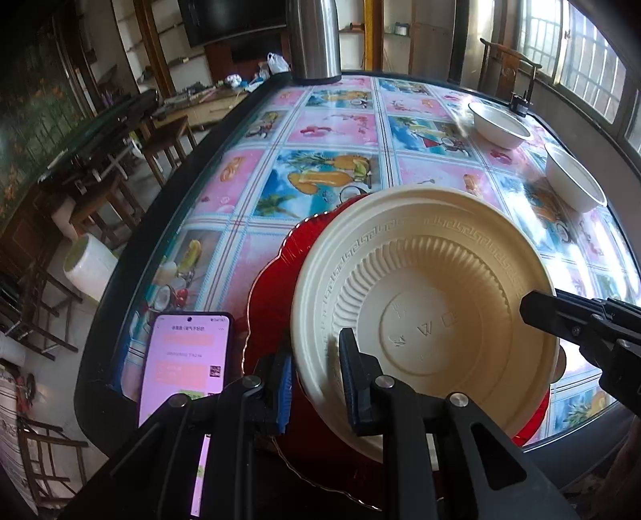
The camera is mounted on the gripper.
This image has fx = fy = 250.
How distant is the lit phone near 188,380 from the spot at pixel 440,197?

20 cm

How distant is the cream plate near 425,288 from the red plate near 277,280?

9 cm

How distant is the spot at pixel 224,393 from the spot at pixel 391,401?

5 cm

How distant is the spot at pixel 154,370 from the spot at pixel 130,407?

5 cm

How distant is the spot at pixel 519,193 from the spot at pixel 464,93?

47 cm

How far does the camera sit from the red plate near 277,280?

14 cm

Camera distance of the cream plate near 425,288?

14 cm

